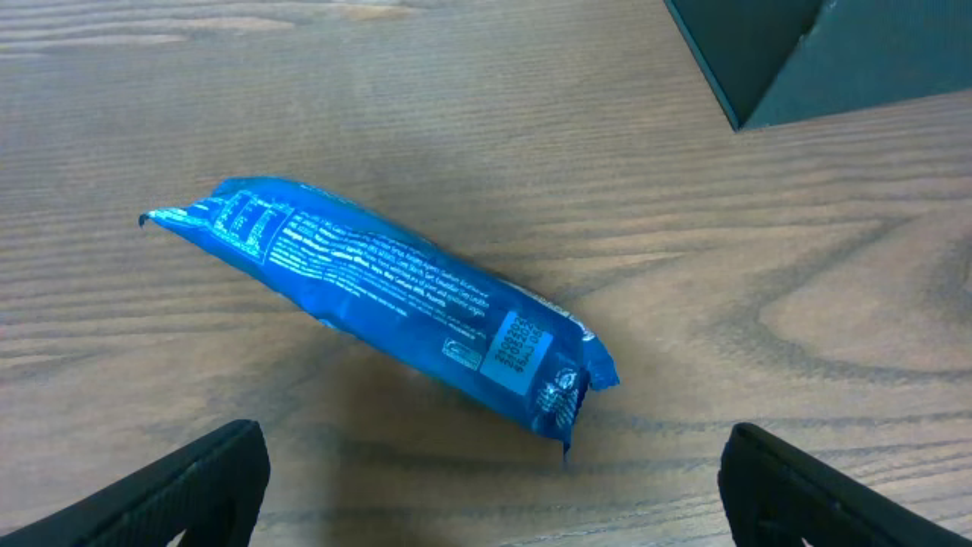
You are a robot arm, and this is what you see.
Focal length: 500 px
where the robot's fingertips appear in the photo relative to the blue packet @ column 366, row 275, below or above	below
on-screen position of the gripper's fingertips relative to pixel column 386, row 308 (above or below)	below
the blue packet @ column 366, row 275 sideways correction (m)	left 0.043
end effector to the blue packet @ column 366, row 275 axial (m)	0.086
